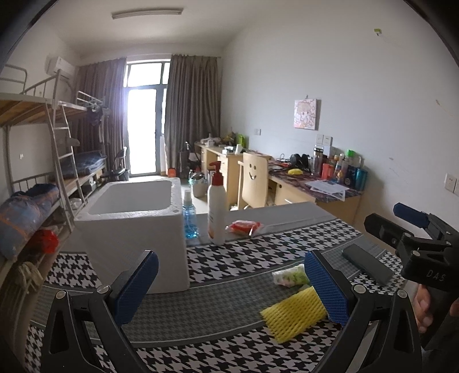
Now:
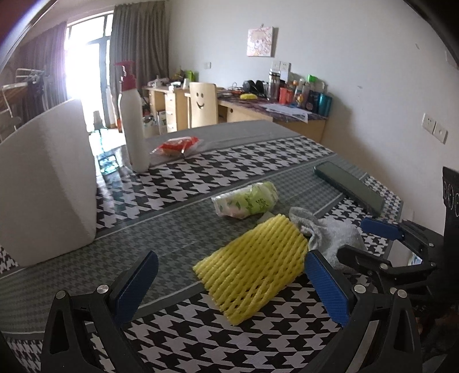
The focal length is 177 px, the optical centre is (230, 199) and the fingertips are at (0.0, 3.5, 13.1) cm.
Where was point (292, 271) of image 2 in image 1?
[315, 318]
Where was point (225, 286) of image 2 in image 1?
[278, 322]
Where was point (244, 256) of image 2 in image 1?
[290, 308]
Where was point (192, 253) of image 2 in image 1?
[259, 304]
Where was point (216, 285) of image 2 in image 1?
[274, 322]
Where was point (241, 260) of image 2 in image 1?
[288, 310]
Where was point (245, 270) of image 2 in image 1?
[290, 315]
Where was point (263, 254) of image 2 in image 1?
[301, 308]
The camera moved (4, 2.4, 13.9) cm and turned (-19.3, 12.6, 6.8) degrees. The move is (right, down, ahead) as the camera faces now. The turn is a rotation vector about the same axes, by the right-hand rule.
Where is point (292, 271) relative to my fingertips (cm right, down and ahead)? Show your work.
Match in image 1: (315, 318)
Lens distortion: too large to triangulate
Estimated depth ≈ 14.6 cm
Right of the camera ≈ 5.7 cm
Down from the camera ≈ 6.6 cm
Offset = (right, down, depth) - fingertips = (5.7, 6.6, 14.6) - (0.0, 3.5, 13.1) = (5.7, 3.1, 1.5) cm
Between the fingers? no
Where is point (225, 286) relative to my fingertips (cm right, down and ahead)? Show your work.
Match in image 1: (278, 322)
Lens distortion: too large to triangulate
Estimated depth ≈ 13.5 cm
Right of the camera ≈ -0.5 cm
Down from the camera ≈ 7.2 cm
Offset = (right, down, depth) - fingertips = (-0.5, 7.2, 13.5) - (0.0, 3.5, 13.1) = (-0.5, 3.7, 0.4) cm
Between the fingers? no
